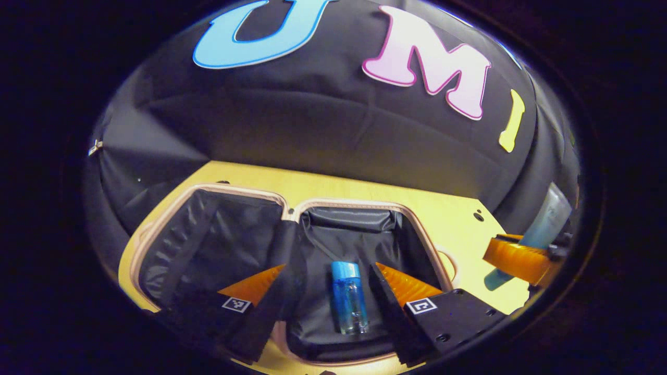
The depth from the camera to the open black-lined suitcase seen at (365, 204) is 30.8cm.
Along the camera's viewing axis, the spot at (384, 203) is 31.2cm out.
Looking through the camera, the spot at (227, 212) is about 24.8cm away.
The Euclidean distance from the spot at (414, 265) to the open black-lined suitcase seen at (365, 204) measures 15.5cm.
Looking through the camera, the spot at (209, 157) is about 42.0cm away.
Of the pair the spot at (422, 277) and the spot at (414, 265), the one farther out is the spot at (414, 265).
